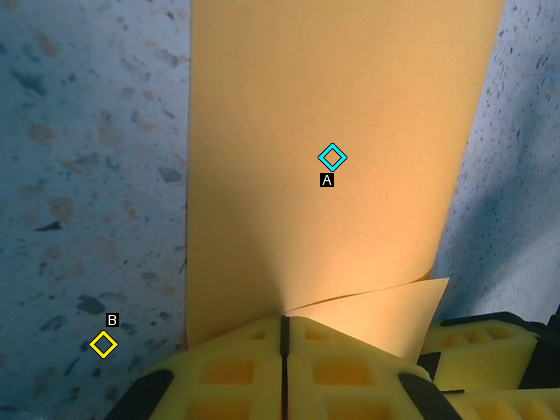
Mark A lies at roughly 8.7 cm from the camera.
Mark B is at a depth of 6.3 cm.
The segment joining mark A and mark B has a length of 6.5 cm.
